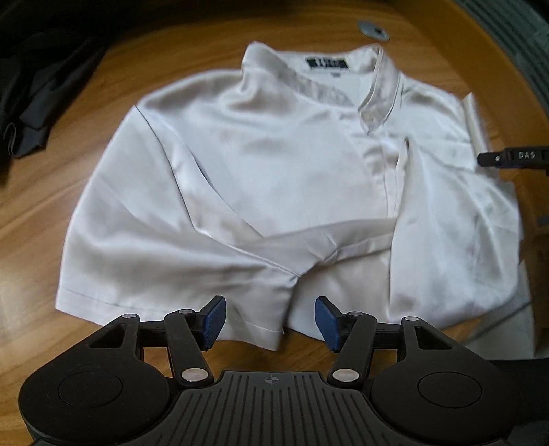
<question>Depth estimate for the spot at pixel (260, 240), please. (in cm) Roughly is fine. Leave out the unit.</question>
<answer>18</answer>
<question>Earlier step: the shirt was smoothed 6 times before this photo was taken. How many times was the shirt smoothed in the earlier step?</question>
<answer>6 times</answer>
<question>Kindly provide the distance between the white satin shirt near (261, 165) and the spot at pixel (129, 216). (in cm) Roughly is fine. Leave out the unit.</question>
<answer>11</answer>
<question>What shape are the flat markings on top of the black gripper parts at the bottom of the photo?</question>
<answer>Round or oval</answer>
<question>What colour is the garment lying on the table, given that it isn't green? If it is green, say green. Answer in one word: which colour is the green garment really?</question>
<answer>White</answer>
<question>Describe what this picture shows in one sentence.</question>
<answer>A crumpled white shirt with a stand-up collar lies spread on a wooden table, with black gripper parts at the bottom edge of the view.</answer>
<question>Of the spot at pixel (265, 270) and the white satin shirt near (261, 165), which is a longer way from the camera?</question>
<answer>white satin shirt near (261, 165)</answer>
